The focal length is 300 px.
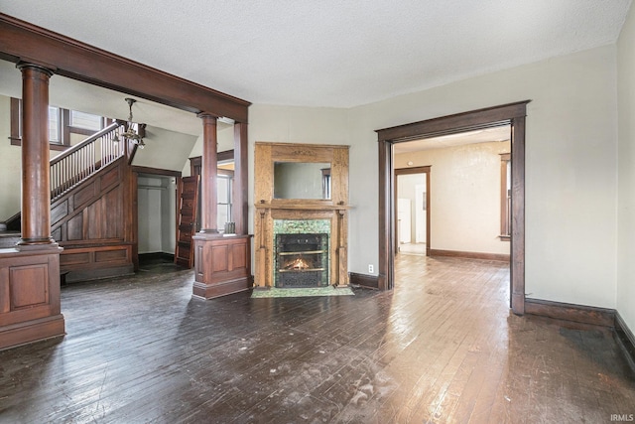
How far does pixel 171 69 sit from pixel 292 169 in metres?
2.09

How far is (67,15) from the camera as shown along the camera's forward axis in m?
2.65

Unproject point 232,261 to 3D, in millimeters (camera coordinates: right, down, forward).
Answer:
(-1286, 752, 4559)

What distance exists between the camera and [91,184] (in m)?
5.69

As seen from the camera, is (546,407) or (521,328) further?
(521,328)

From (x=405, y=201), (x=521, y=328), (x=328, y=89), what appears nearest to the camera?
(x=521, y=328)

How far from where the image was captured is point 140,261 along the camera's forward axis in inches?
291

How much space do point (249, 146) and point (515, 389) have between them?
436 cm

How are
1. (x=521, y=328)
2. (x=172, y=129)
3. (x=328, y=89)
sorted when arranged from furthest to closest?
(x=172, y=129), (x=328, y=89), (x=521, y=328)

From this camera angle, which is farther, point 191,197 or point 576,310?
point 191,197

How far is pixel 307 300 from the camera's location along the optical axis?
13.5 feet

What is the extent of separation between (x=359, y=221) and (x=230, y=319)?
2518 mm

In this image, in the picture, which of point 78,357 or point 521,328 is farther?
point 521,328

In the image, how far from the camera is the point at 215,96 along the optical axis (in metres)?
4.39

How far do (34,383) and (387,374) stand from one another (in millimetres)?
2487

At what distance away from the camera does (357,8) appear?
253cm

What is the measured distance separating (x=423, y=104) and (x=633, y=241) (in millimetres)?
2773

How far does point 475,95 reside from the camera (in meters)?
3.87

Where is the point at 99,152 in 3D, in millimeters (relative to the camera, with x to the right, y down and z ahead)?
(-4569, -1249, 6309)

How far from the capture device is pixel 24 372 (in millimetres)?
2238

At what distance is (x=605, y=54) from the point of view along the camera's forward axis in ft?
10.2

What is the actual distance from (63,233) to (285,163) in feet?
13.9

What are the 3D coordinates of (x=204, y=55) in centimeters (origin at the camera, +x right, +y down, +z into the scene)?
(-124, -173, 332)
